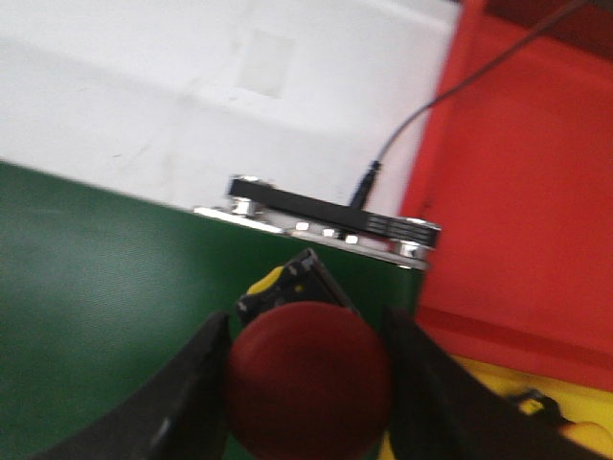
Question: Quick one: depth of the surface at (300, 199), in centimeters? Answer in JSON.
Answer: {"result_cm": 25.2}

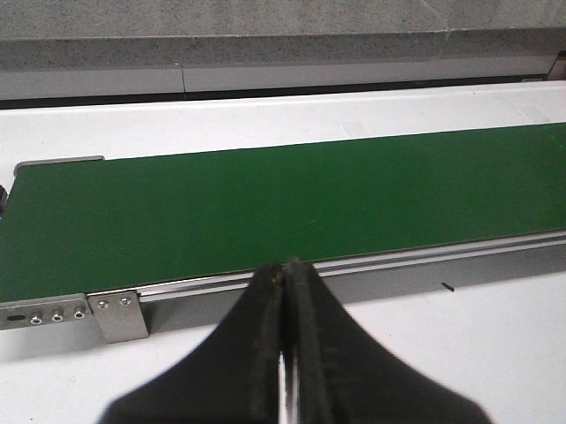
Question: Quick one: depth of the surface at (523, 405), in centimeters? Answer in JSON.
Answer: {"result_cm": 34.3}

